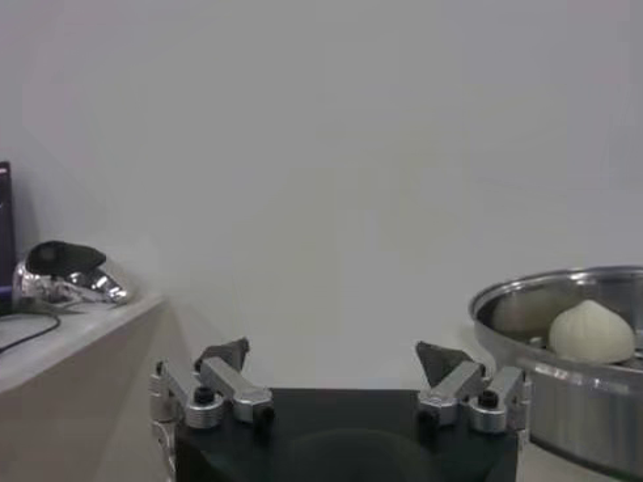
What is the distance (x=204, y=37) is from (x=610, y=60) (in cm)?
60.9

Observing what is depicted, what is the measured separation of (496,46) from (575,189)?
242mm

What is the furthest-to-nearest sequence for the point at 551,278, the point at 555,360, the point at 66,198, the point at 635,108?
the point at 66,198 > the point at 635,108 > the point at 551,278 > the point at 555,360

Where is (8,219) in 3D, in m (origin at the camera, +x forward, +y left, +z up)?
(0.740, 0.547, 0.038)

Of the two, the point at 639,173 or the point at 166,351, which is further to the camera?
the point at 166,351

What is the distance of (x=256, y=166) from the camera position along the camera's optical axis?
0.704m

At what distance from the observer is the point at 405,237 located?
68.7 centimetres

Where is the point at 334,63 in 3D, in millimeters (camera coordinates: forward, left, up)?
(666, -20, 274)

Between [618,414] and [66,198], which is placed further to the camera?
[66,198]

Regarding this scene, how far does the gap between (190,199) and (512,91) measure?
53.5 centimetres

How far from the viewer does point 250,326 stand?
2.438 ft

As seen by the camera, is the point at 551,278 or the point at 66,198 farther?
the point at 66,198

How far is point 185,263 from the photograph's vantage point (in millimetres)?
743

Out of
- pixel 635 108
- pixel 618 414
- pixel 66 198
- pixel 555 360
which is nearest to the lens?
pixel 618 414

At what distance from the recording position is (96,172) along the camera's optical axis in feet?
2.442

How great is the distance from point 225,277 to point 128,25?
44.4cm

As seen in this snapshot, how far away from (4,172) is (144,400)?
0.475 metres

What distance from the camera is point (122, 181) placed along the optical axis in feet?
2.426

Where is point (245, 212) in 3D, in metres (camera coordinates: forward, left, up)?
(0.717, 0.126, 0.047)

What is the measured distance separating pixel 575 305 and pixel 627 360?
0.072m

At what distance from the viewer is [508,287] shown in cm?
46.6

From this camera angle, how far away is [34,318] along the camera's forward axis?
64.0 cm

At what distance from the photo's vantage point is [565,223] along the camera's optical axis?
2.142 feet
